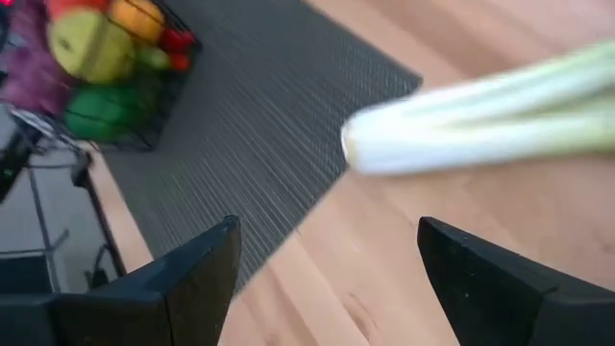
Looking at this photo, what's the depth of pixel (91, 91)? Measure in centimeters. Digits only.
35.6
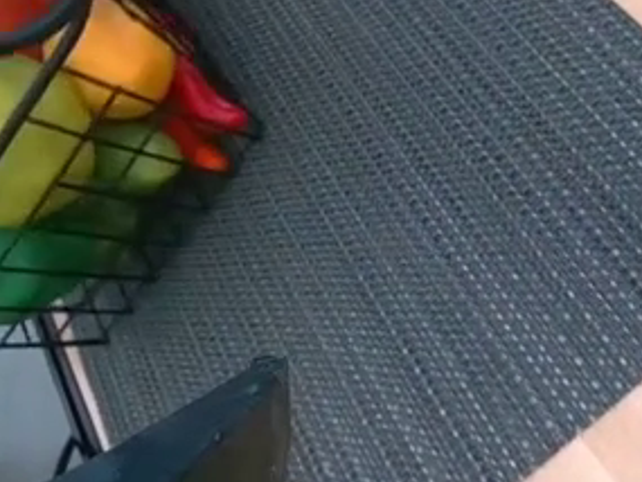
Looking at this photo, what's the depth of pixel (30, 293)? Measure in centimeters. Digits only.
41.8
